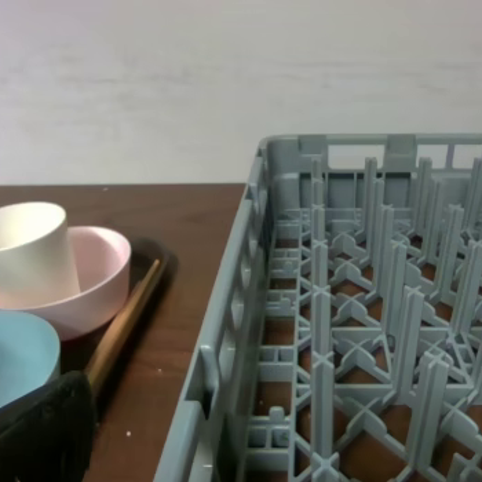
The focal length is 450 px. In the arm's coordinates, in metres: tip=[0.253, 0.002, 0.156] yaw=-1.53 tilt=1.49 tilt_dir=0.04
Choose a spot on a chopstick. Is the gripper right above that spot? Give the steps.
Chopstick: pixel (121, 325)
Going straight down, the gripper lands: below the image
Offset right in the image ≈ -0.146 m
Offset up in the image ≈ 0.199 m
Image right, in the arm's axes = (cos(yaw), sin(yaw)) = (cos(-1.53), sin(-1.53)) = (0.041, -0.999)
Image up, in the arm's axes = (-sin(yaw), cos(yaw)) = (0.999, 0.041)
Move = offset right · image right + offset up · image up = -0.146 · (0.041, -0.999) + 0.199 · (0.999, 0.041) = (0.193, 0.154) m
New position = tip + move = (0.253, 0.002) + (0.193, 0.154) = (0.446, 0.156) m
Distance to move = √(0.193² + 0.154²) = 0.247 m
Lined up (within 0.02 m)? 0.247 ≥ 0.02, so no
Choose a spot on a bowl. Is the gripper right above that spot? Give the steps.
Bowl: pixel (79, 314)
Going straight down, the gripper lands: below the image
Offset right in the image ≈ -0.172 m
Offset up in the image ≈ 0.194 m
Image right, in the arm's axes = (cos(yaw), sin(yaw)) = (cos(-1.53), sin(-1.53)) = (0.041, -0.999)
Image up, in the arm's axes = (-sin(yaw), cos(yaw)) = (0.999, 0.041)
Move = offset right · image right + offset up · image up = -0.172 · (0.041, -0.999) + 0.194 · (0.999, 0.041) = (0.187, 0.180) m
New position = tip + move = (0.253, 0.002) + (0.187, 0.180) = (0.440, 0.182) m
Distance to move = √(0.187² + 0.180²) = 0.260 m
Lined up (within 0.02 m)? 0.260 ≥ 0.02, so no
